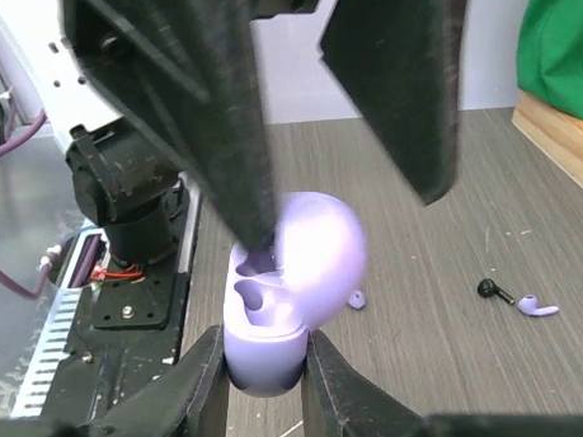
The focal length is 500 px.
Question: Figure out the length of the lavender charging case at 286,292. Report lengths in centimetres. Tell me briefly.
Answer: I'd put the lavender charging case at 286,292 at 4.9 centimetres.

Question: Find which of the black earbud at 487,289 and the lavender charging case at 286,292 lies farther from the camera. Tell me briefly.
Answer: My answer is the black earbud.

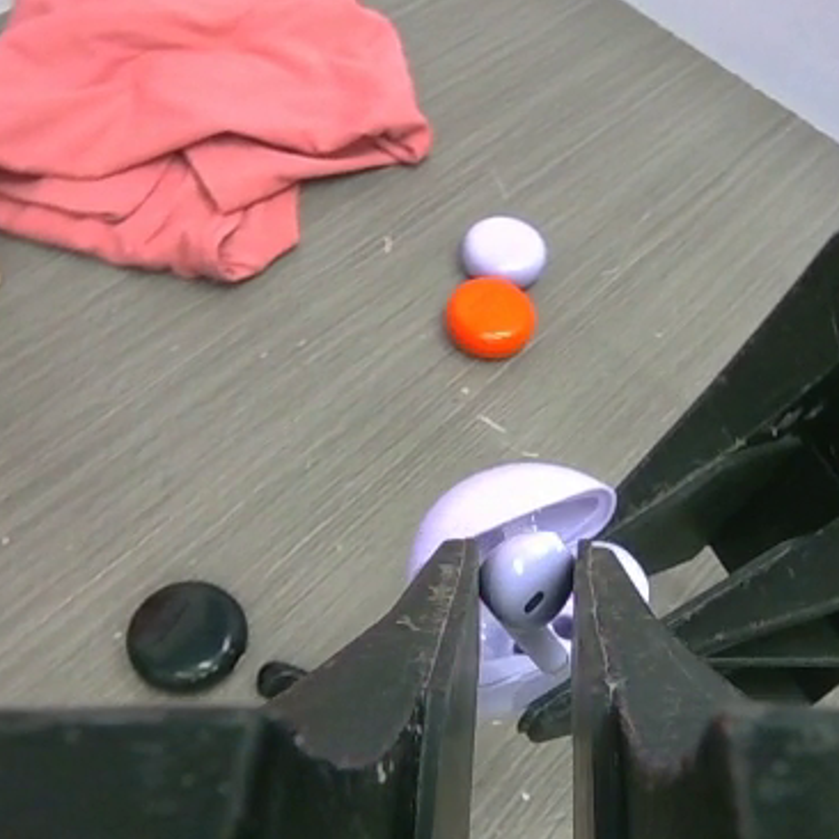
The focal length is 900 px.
Question: Find which of the lavender earbud at 526,574 and the lavender charging case at 516,498 lies farther from the camera. Tell me briefly.
Answer: My answer is the lavender charging case.

